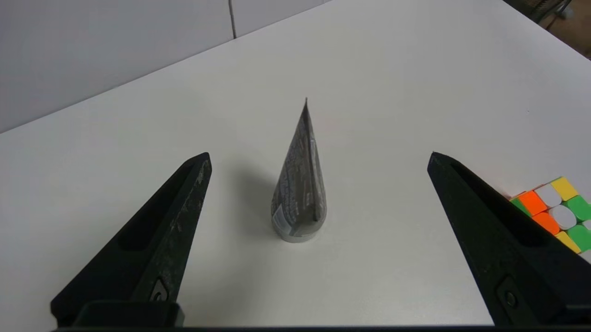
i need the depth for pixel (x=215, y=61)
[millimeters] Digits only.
370
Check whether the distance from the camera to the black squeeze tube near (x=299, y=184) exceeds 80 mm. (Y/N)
Y
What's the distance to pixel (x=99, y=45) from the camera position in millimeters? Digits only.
299
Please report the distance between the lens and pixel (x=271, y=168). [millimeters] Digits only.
311
